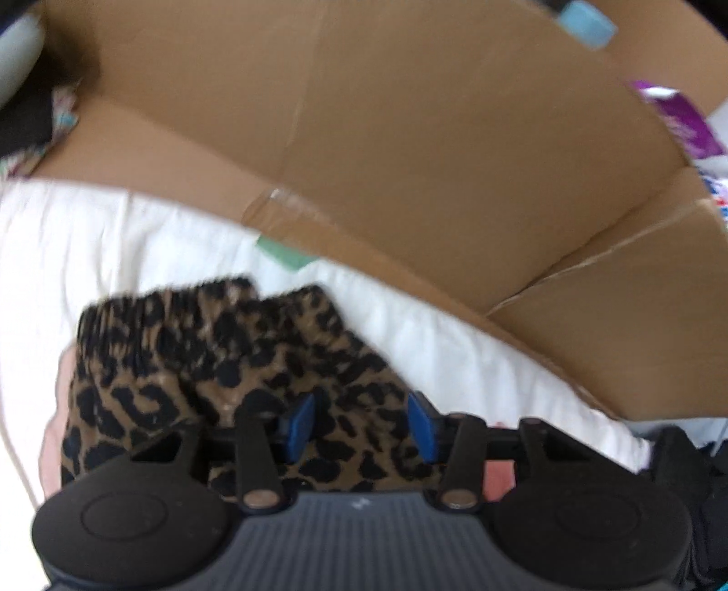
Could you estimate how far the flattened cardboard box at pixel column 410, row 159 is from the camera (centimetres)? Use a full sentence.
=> From the lens, the flattened cardboard box at pixel column 410, row 159 is about 22 centimetres away.
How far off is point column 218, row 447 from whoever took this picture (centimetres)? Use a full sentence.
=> From where the picture was taken, point column 218, row 447 is about 8 centimetres away.
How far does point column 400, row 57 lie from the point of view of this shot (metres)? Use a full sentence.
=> The distance between the lens and point column 400, row 57 is 0.16 metres.
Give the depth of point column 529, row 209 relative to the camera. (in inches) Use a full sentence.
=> The range from the camera to point column 529, row 209 is 8 inches.
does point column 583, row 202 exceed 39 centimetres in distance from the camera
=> No.
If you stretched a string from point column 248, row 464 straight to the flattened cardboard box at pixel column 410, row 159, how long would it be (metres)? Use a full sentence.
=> Taking depth into account, point column 248, row 464 and the flattened cardboard box at pixel column 410, row 159 are 0.22 metres apart.
